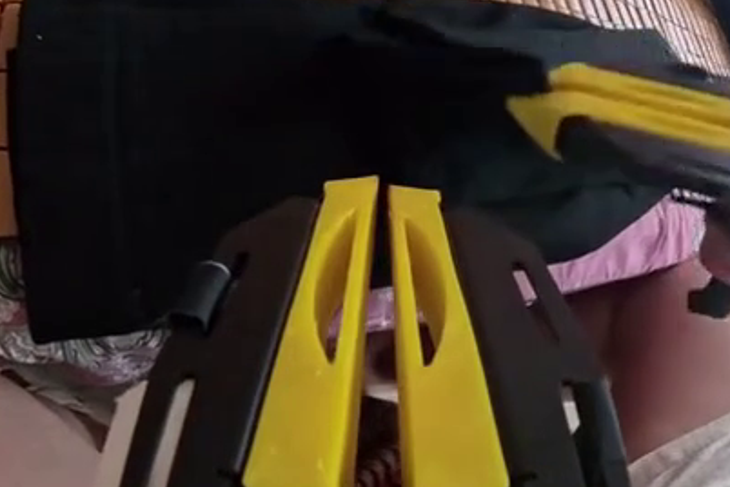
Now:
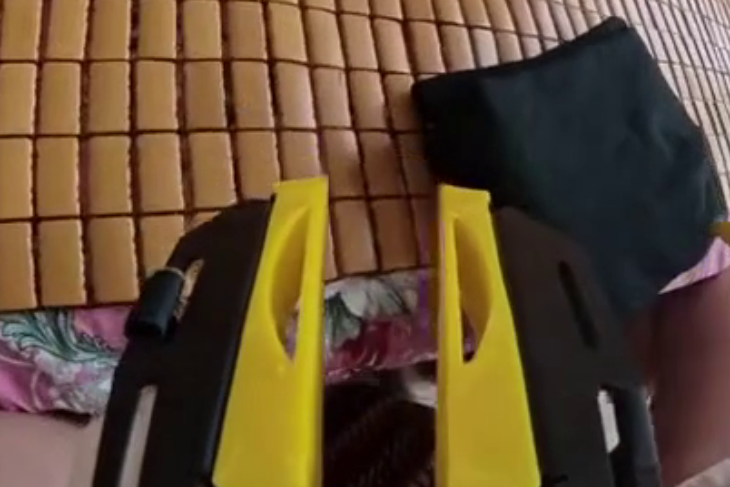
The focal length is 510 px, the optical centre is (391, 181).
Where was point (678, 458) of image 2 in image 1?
[635, 438]
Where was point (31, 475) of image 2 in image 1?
out of view
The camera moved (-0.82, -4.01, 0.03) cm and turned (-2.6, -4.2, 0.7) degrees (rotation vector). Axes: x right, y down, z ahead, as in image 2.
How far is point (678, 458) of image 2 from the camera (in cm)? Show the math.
In image 1: (635, 438)
Lens distortion: too large to triangulate
Estimated depth ≈ 35.9 cm
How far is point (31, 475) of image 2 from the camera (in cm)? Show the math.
In image 1: out of view, so can't triangulate
Estimated depth ≈ 19.0 cm
